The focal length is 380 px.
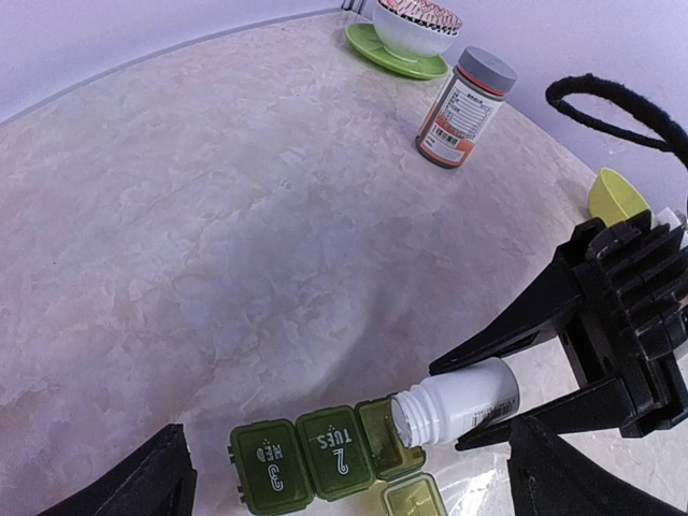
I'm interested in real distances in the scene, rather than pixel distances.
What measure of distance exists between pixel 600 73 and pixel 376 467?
0.643 metres

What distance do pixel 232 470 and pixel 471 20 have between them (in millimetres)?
689

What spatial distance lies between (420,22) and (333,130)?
0.212 meters

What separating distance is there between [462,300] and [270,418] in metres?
0.154

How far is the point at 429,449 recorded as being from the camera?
0.188 metres

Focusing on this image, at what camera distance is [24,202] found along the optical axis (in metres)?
0.189

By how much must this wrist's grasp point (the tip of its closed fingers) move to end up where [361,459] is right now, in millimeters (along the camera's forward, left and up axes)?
(58, -6, -38)

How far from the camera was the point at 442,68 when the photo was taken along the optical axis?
18.57 inches

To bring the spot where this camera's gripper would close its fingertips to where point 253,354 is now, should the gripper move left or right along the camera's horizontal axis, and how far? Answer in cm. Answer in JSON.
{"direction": "left", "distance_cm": 4.9}

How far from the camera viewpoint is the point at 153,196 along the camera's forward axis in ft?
0.743

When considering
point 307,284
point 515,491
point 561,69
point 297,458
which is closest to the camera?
point 515,491

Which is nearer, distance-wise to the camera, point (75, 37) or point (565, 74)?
point (75, 37)

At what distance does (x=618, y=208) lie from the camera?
13.40 inches

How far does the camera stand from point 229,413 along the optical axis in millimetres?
169

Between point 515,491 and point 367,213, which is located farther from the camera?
point 367,213

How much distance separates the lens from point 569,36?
463 mm

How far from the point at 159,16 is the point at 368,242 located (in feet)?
1.128

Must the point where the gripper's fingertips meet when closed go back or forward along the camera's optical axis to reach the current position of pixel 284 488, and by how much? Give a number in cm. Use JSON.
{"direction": "forward", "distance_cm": 4.2}

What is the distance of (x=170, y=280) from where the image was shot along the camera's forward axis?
0.652ft

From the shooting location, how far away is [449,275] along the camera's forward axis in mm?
267

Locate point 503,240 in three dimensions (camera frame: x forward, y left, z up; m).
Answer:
(0.313, -0.138, 0.016)

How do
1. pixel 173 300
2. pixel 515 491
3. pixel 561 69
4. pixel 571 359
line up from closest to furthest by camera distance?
pixel 515 491
pixel 571 359
pixel 173 300
pixel 561 69

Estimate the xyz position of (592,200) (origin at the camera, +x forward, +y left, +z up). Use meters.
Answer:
(0.383, -0.295, 0.069)

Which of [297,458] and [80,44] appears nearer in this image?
[297,458]

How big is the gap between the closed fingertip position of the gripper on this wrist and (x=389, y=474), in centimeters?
7.8

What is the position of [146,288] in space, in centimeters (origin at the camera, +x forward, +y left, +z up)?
(19.1, 11.0, -1.7)

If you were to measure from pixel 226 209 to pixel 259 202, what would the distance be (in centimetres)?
2.4
